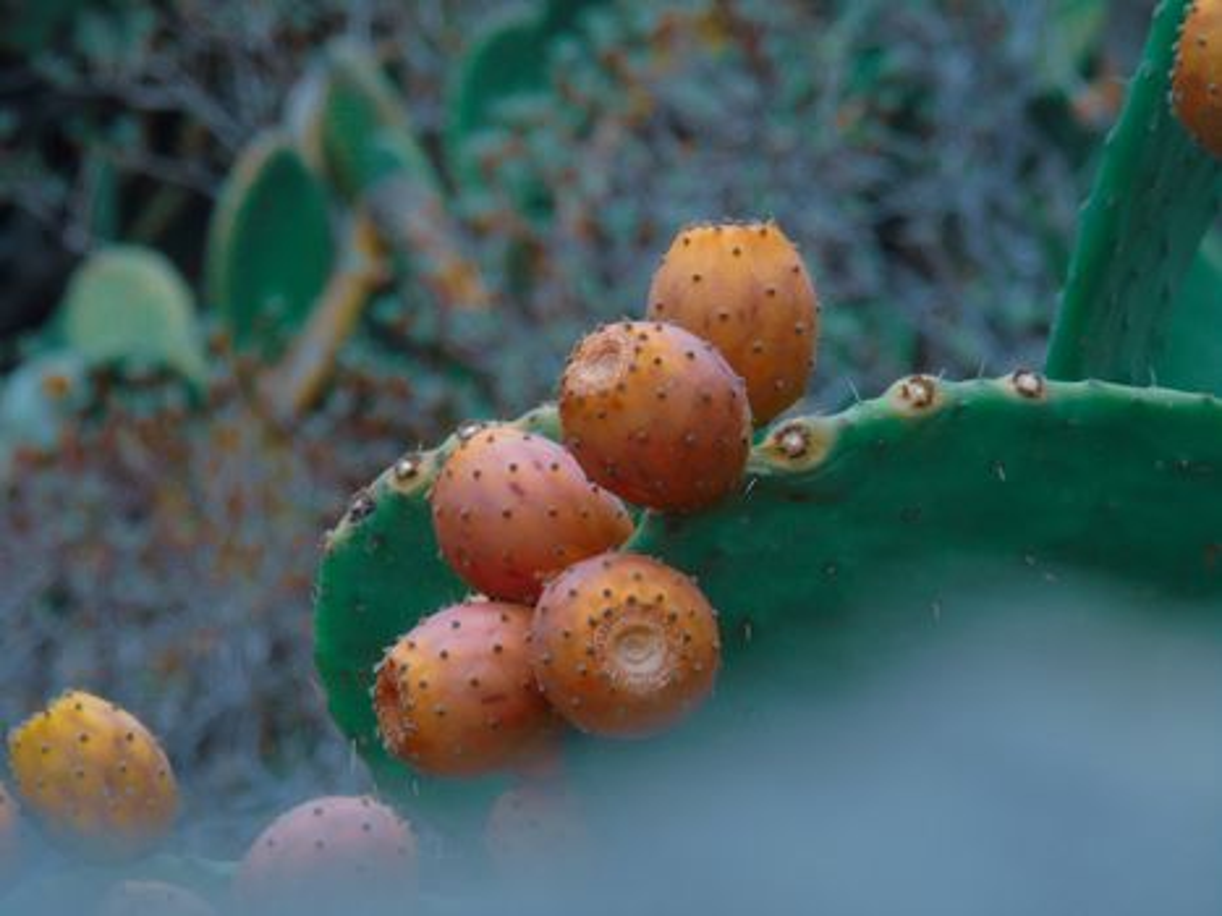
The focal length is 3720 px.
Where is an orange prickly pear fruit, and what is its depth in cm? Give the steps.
Position in the image: (744, 304)
Edge pixels: (689, 229), (804, 391)
Apparent span = sqrt((804 - 689)^2 + (391 - 229)^2) = 199 px
Physical span: about 6.2 cm
Depth = focal length * physical span / apparent span = 3720 * 6.2 / 199 = 115.9 cm
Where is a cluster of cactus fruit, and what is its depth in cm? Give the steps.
Position in the image: (579, 522)
Edge pixels: (443, 773), (778, 229)
Apparent span = sqrt((778 - 443)^2 + (773 - 229)^2) = 639 px
Physical span: about 19.3 cm
Depth = focal length * physical span / apparent span = 3720 * 19.3 / 639 = 112.4 cm
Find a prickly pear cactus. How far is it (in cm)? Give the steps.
Position in the image: (268, 247)
Edge pixels: (260, 352), (278, 134)
Apparent span = sqrt((278 - 260)^2 + (352 - 134)^2) = 219 px
Physical span: about 25.0 cm
Depth = focal length * physical span / apparent span = 3720 * 25.0 / 219 = 424.7 cm
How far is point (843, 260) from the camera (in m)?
4.048
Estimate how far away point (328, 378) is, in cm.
422.7
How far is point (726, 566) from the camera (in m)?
1.149
